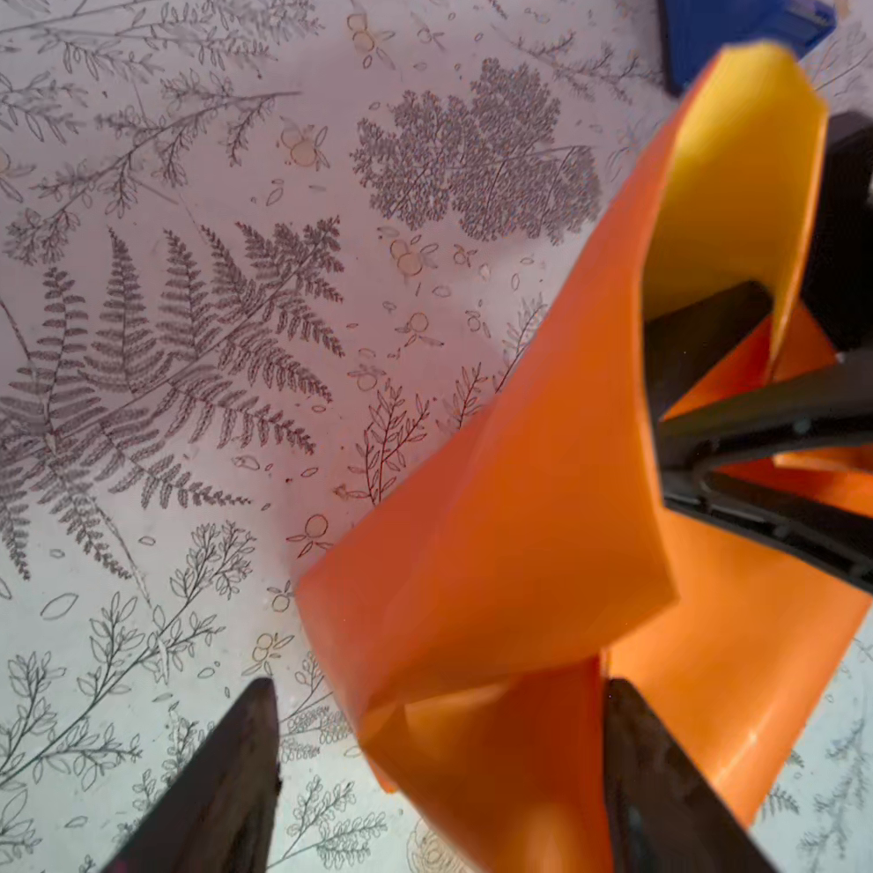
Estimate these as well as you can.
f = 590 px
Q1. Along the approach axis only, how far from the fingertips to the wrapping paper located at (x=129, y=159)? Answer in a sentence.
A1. Moving straight along its axis, the tool tip reaches the level of the wrapping paper located at (x=129, y=159) after 6.1 inches.

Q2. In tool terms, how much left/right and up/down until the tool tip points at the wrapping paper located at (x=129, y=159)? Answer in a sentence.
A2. The end effector points straight at the wrapping paper located at (x=129, y=159) after shifting 4.4 inches to the left and 2.1 inches up.

